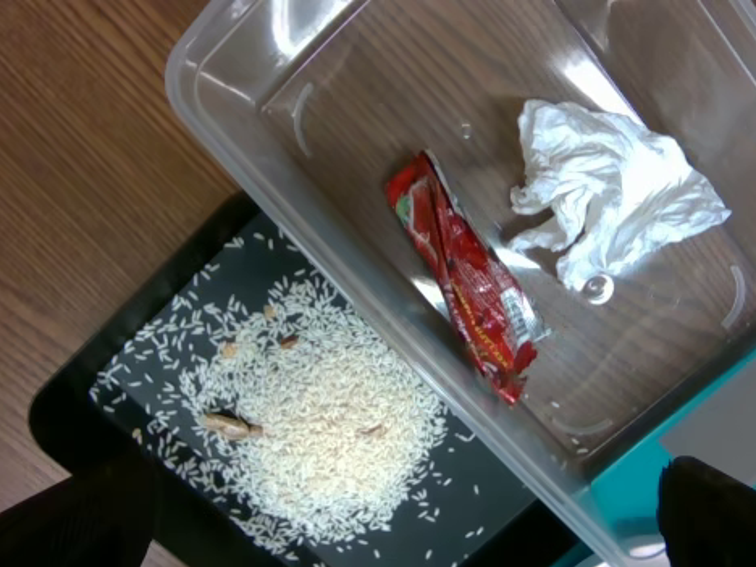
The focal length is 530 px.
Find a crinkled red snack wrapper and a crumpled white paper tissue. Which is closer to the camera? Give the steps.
Crinkled red snack wrapper: at (469, 283), depth ≈ 28.5 cm
Crumpled white paper tissue: at (603, 184), depth ≈ 24.4 cm
Compare the depths: 24.4 < 28.5
Answer: crumpled white paper tissue
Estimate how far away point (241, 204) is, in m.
0.294
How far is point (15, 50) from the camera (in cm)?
27.3
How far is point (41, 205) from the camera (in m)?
0.289
